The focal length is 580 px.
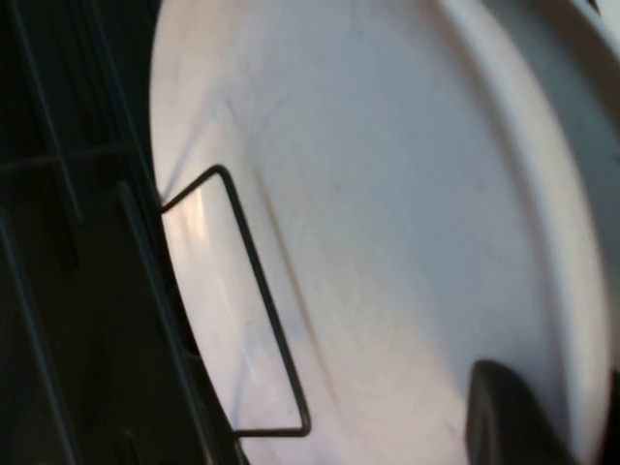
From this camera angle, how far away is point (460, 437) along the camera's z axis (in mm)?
139

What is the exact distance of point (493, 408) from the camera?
93 millimetres

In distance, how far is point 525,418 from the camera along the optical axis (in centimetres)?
9.0

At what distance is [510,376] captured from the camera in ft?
0.34
